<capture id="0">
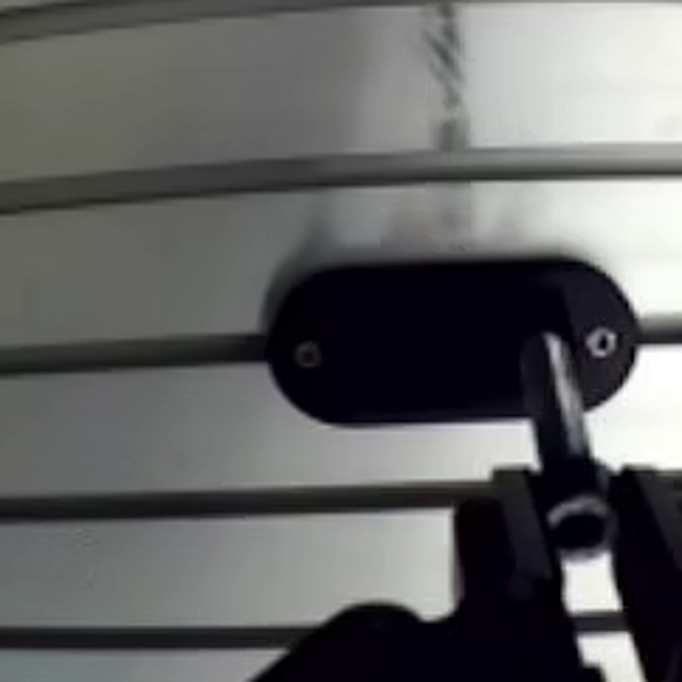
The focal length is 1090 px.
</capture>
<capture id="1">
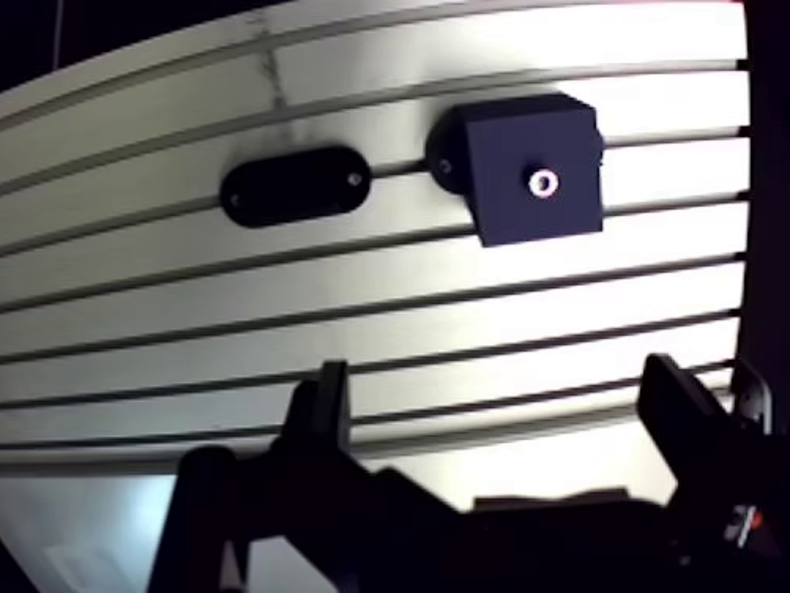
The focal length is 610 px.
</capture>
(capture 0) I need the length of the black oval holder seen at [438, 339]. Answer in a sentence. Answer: Measured along its longest side, the black oval holder seen at [438, 339] is about 10.6 cm.
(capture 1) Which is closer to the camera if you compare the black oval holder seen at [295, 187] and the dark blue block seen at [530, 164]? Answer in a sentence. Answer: Weighing the black oval holder seen at [295, 187] against the dark blue block seen at [530, 164] for camera distance, the nearer is the dark blue block.
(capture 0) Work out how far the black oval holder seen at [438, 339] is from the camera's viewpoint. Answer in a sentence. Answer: The black oval holder seen at [438, 339] is at a depth of 29.5 cm.
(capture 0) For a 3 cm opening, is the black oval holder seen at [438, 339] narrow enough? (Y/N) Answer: N
